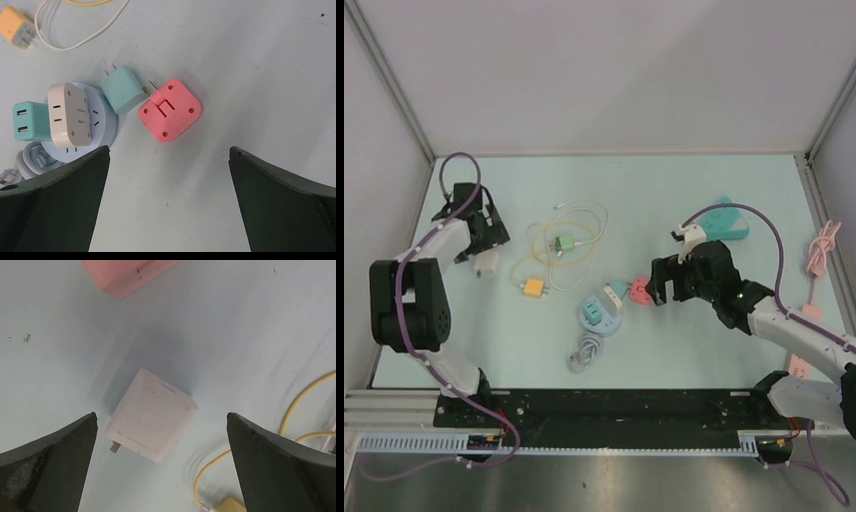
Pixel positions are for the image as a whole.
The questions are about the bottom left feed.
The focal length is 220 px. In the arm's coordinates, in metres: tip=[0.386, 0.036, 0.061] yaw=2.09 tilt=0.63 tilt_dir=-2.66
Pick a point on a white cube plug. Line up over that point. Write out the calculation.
White cube plug: at (151, 415)
Going straight down, the gripper lands at: (160, 409)
Offset right in the image ≈ -0.007 m
Offset up in the image ≈ -0.005 m
Image right, in the arm's axes = (cos(yaw), sin(yaw)) = (cos(2.09), sin(2.09)) = (-0.496, 0.868)
Image up, in the arm's axes = (-sin(yaw), cos(yaw)) = (-0.868, -0.496)
Move = offset right × image right + offset up × image up = -0.007 × (-0.496, 0.868) + (-0.005) × (-0.868, -0.496) = (0.008, -0.004) m
Goal = tip + move = (0.386, 0.036) + (0.008, -0.004) = (0.394, 0.032) m
Distance to move = √(0.008² + (-0.004)²) = 0.009 m
Lined up to begin with (within 0.02 m)? 0.009 < 0.02, so yes
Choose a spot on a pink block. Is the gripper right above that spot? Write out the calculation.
Pink block: at (131, 270)
Going straight down, the gripper lands at: (160, 409)
Offset right in the image ≈ -0.015 m
Offset up in the image ≈ 0.087 m
Image right, in the arm's axes = (cos(yaw), sin(yaw)) = (cos(2.09), sin(2.09)) = (-0.496, 0.868)
Image up, in the arm's axes = (-sin(yaw), cos(yaw)) = (-0.868, -0.496)
Move = offset right × image right + offset up × image up = -0.015 × (-0.496, 0.868) + 0.087 × (-0.868, -0.496) = (-0.068, -0.056) m
Goal = tip + move = (0.386, 0.036) + (-0.068, -0.056) = (0.318, -0.020) m
Distance to move = √((-0.068)² + (-0.056)²) = 0.088 m
Lined up (within 0.02 m)? 0.088 ≥ 0.02, so no
